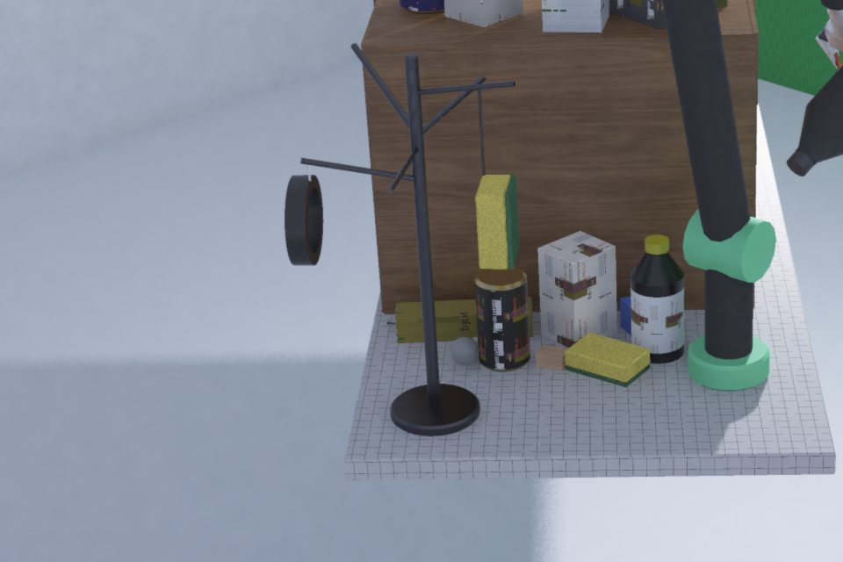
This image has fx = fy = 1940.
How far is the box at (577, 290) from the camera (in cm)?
252.6
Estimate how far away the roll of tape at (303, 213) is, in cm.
222.3
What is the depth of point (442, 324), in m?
2.529
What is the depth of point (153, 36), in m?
5.814
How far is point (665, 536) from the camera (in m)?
3.770
